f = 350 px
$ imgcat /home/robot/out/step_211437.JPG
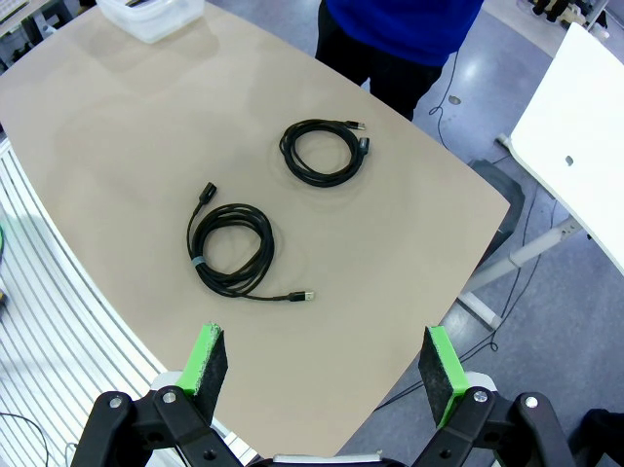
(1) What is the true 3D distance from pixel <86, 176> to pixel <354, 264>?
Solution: Close to 0.49 m.
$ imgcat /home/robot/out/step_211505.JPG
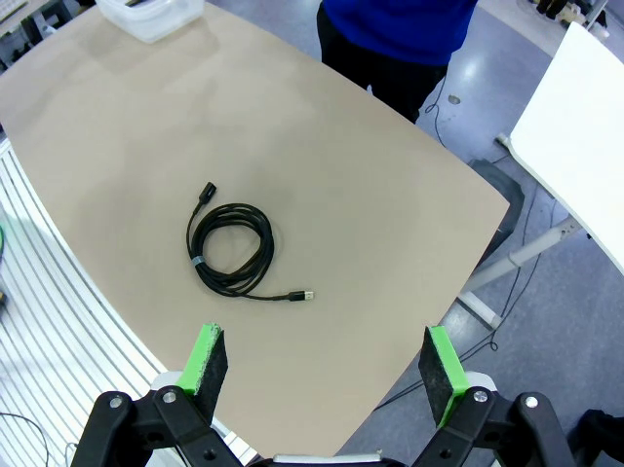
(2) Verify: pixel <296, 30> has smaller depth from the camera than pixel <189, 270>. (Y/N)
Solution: N
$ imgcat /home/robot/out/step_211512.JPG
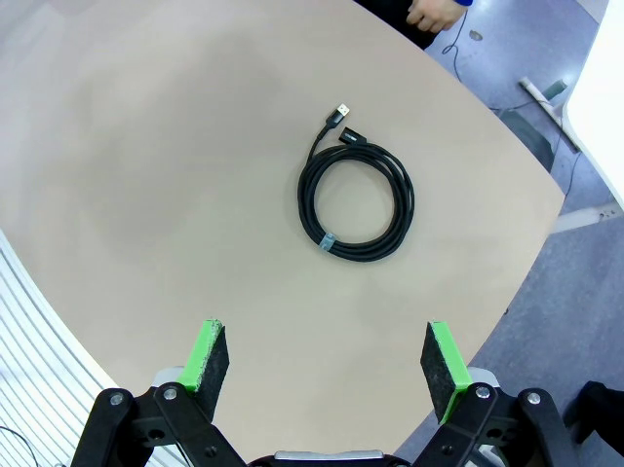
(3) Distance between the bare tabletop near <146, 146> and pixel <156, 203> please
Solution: It's about 0.08 m.
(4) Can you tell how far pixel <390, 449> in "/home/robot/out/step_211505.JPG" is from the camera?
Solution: Pixel <390, 449> in "/home/robot/out/step_211505.JPG" sits about 1.24 m away.
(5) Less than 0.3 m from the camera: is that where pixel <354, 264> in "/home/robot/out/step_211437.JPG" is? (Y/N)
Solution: N
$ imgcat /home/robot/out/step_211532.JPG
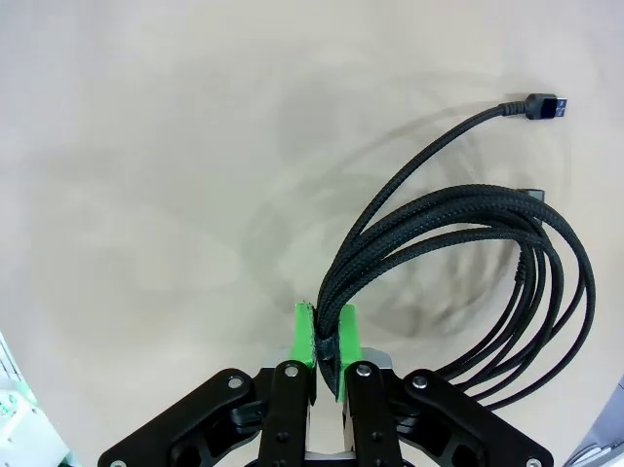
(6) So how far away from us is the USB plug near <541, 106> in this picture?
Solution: Looks like 0.15 m.
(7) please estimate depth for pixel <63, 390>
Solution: Approximately 0.22 m.
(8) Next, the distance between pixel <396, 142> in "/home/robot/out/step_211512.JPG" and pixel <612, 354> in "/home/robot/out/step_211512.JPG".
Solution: About 1.93 m, straight-line.
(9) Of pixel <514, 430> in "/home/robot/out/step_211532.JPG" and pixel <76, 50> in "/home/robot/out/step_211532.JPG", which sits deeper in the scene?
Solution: Pixel <76, 50> in "/home/robot/out/step_211532.JPG" is farther.
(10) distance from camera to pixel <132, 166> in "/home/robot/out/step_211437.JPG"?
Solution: 0.55 m.
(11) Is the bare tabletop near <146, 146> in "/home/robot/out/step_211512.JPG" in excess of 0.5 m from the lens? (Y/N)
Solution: N
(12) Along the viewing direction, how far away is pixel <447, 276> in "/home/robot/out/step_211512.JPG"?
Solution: I'd say 0.41 m.
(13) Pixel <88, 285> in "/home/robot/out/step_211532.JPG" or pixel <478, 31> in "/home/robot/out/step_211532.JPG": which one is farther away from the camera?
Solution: Pixel <88, 285> in "/home/robot/out/step_211532.JPG" is deeper.
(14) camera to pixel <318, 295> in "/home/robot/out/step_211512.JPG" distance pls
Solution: About 0.39 m.
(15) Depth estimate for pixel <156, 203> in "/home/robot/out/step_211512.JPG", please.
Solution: Looks like 0.38 m.
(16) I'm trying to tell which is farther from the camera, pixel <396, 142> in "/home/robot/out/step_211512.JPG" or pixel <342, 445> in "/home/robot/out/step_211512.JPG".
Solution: Pixel <396, 142> in "/home/robot/out/step_211512.JPG" lies farther out.
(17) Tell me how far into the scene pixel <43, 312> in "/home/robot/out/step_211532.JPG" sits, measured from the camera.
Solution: Estimated at 0.19 m.
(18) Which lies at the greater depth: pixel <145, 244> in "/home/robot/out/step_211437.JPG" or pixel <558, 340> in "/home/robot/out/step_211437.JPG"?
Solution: The more distant is pixel <558, 340> in "/home/robot/out/step_211437.JPG".
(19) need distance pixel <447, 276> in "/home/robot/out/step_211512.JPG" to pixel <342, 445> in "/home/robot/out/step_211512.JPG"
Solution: Somewhere around 0.24 m.
